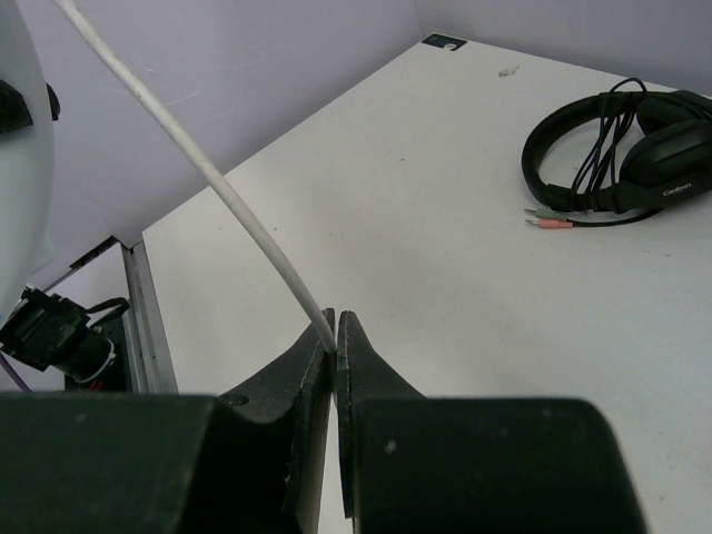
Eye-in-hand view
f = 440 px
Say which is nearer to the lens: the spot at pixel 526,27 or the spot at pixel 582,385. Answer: the spot at pixel 582,385
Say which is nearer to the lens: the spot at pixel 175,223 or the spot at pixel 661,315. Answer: the spot at pixel 661,315
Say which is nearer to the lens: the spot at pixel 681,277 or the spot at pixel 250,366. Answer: the spot at pixel 681,277
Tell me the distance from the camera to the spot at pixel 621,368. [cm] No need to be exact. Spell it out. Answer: thirty-five centimetres
